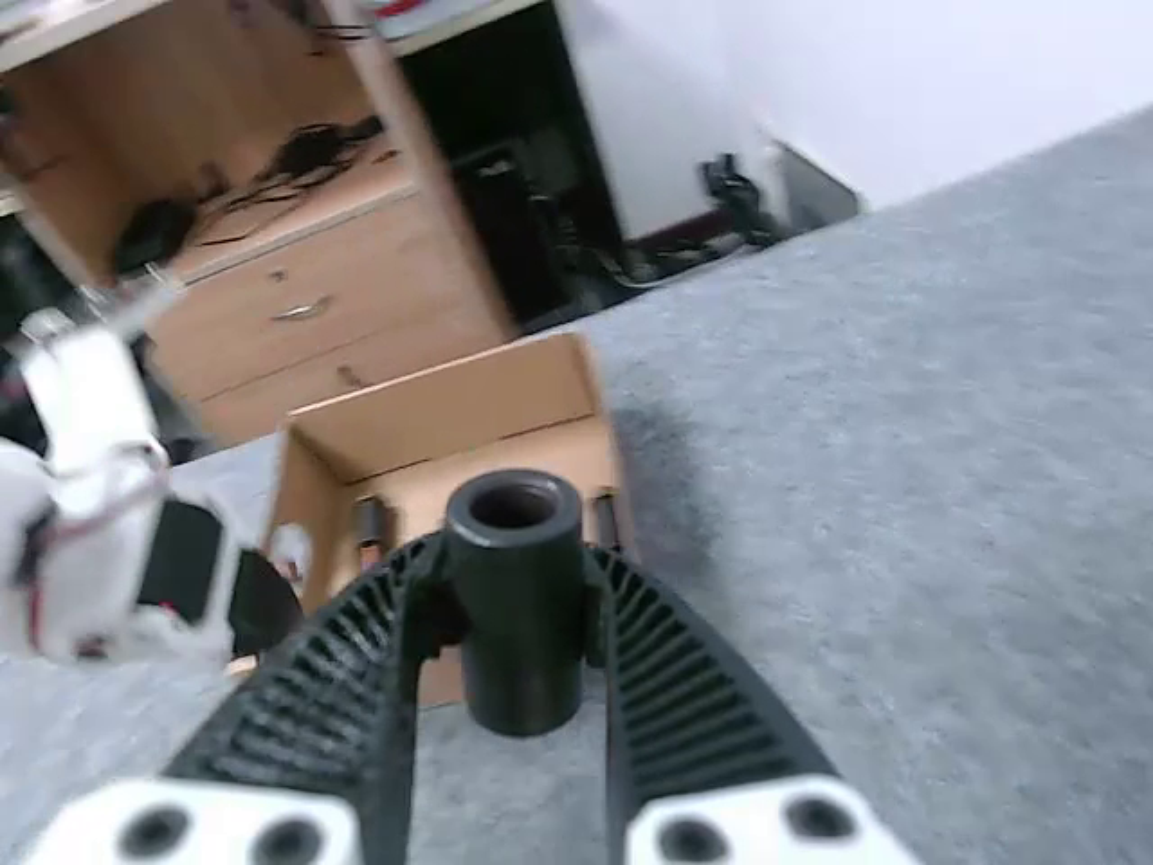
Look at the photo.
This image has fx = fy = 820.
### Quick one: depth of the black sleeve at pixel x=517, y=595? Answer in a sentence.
The black sleeve at pixel x=517, y=595 sits 11 cm from the camera.

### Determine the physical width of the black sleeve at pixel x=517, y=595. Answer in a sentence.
The width across the black sleeve at pixel x=517, y=595 works out to 2 cm.

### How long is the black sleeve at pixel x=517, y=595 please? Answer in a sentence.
Taking its longest dimension, the black sleeve at pixel x=517, y=595 measures about 4 cm.

